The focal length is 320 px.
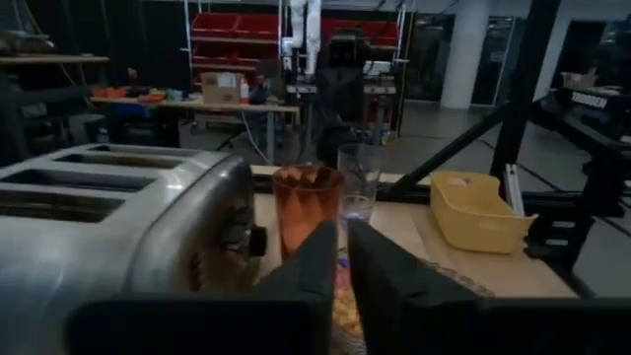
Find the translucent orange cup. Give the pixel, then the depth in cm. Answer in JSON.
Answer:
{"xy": [307, 201], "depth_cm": 37.6}

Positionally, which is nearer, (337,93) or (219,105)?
(337,93)

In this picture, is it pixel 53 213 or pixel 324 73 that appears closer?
pixel 53 213

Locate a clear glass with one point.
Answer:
(360, 177)

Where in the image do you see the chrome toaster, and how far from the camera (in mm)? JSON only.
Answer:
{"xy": [108, 237], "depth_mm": 226}

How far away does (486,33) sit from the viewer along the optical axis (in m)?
5.12

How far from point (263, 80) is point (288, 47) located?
531mm

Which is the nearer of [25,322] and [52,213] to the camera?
[25,322]

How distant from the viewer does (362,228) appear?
0.10 m

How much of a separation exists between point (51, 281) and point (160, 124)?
3.15 m

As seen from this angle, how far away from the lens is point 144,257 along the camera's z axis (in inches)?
8.74

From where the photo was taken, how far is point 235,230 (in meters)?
0.32

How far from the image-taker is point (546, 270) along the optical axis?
0.52 m

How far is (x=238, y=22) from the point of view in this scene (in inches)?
176.60

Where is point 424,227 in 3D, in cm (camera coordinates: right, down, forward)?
(21.1, 9.2, 63.0)

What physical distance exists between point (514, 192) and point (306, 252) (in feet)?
2.37

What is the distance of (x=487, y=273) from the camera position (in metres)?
0.50

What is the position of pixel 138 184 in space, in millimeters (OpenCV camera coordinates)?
(-176, 4, 312)

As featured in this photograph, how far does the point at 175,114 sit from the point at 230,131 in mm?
1291

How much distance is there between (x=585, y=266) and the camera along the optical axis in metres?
2.20

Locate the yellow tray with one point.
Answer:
(476, 209)
